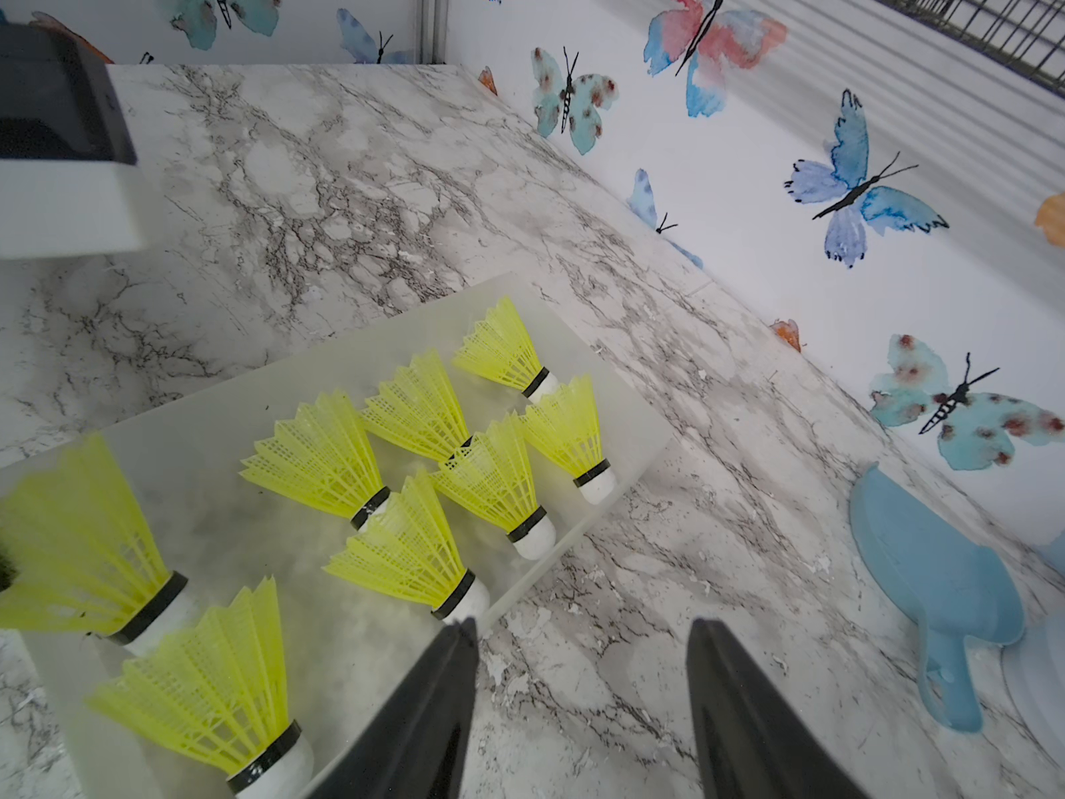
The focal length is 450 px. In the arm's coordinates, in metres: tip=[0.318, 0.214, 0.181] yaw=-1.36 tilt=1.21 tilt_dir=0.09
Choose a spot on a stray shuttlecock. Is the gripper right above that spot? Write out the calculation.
Stray shuttlecock: pixel (202, 697)
Going straight down, the gripper lands at: (467, 747)
Error right in the image ≈ -0.099 m
Error up in the image ≈ 0.004 m
Image right, in the arm's axes = (cos(yaw), sin(yaw)) = (cos(-1.36), sin(-1.36)) = (0.209, -0.978)
Image up, in the arm's axes = (-sin(yaw), cos(yaw)) = (0.978, 0.209)
Move = error right × image right + error up × image up = -0.099 × (0.209, -0.978) + 0.004 × (0.978, 0.209) = (-0.017, 0.098) m
Goal = tip + move = (0.318, 0.214) + (-0.017, 0.098) = (0.301, 0.312) m
Length of the move = √((-0.017)² + 0.098²) = 0.099 m
Lined up (within 0.02 m)? 0.099 ≥ 0.02, so no
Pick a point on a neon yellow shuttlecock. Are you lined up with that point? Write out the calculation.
Neon yellow shuttlecock: pixel (317, 464)
Going straight down, the gripper lands at: (467, 747)
Error right in the image ≈ -0.091 m
Error up in the image ≈ 0.086 m
Image right, in the arm's axes = (cos(yaw), sin(yaw)) = (cos(-1.36), sin(-1.36)) = (0.209, -0.978)
Image up, in the arm's axes = (-sin(yaw), cos(yaw)) = (0.978, 0.209)
Move = error right × image right + error up × image up = -0.091 × (0.209, -0.978) + 0.086 × (0.978, 0.209) = (0.065, 0.107) m
Goal = tip + move = (0.318, 0.214) + (0.065, 0.107) = (0.383, 0.321) m
Length of the move = √(0.065² + 0.107²) = 0.125 m
Lined up (within 0.02 m)? 0.125 ≥ 0.02, so no
